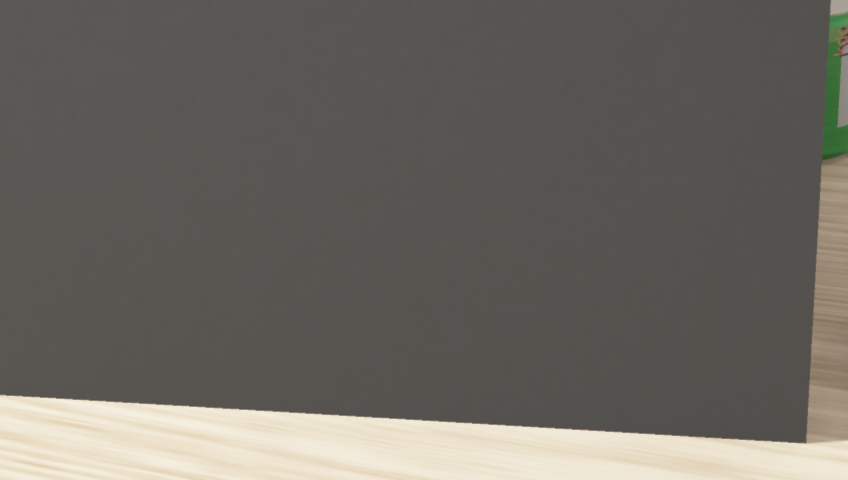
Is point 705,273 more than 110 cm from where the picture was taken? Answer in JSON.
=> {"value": false}
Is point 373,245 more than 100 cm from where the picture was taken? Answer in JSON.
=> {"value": false}
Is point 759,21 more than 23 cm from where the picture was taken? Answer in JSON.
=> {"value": true}
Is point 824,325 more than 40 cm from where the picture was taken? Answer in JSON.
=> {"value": true}
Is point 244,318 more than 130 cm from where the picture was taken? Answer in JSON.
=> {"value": false}
